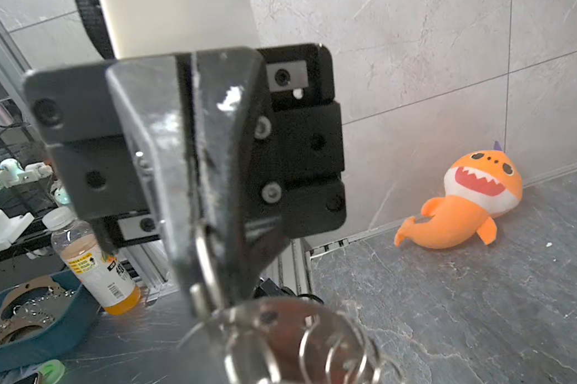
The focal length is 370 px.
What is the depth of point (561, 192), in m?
0.665
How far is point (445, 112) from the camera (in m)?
0.686
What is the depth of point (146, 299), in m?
0.704
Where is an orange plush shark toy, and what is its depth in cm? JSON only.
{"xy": [483, 180], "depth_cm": 60.2}
